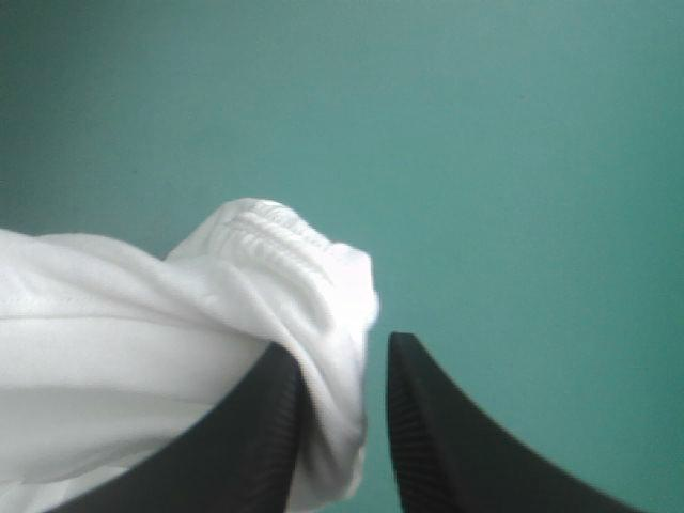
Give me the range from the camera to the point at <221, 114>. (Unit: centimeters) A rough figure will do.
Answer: approx. 27 centimeters
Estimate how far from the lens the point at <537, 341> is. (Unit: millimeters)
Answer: approx. 308 millimeters
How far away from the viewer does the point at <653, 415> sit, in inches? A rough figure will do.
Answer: approx. 13 inches
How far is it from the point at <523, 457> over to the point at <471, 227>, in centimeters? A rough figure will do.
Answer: approx. 24 centimeters
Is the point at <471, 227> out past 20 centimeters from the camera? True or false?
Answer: true
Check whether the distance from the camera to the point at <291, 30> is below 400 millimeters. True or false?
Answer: true
